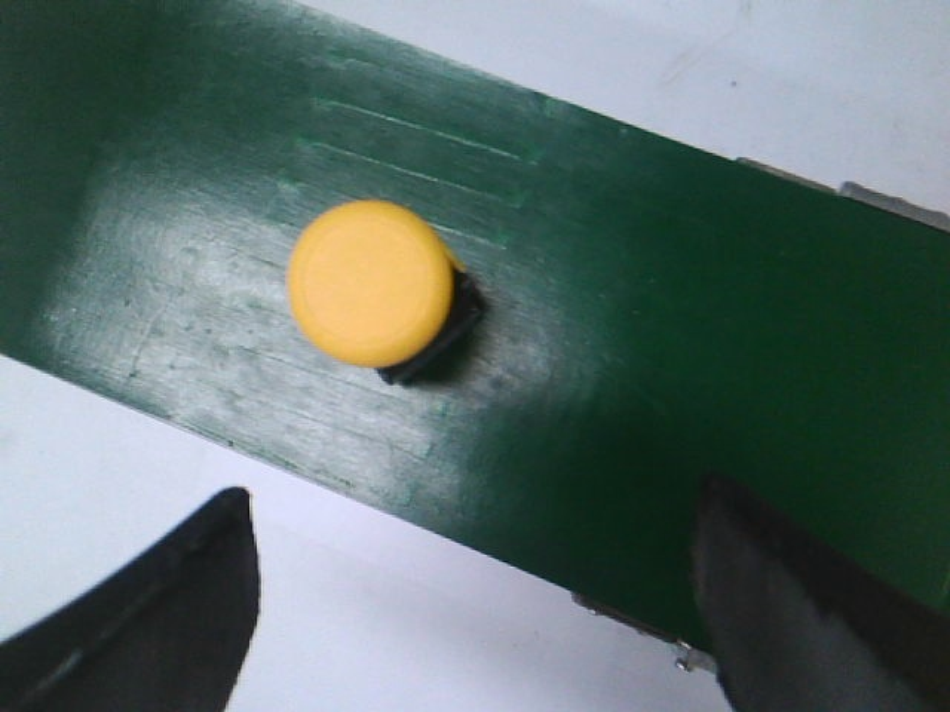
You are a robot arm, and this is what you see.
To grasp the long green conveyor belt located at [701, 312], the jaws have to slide right.
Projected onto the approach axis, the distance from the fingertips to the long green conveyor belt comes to 12.3 centimetres.
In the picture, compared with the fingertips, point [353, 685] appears lower.
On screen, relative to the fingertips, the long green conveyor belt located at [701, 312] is higher.
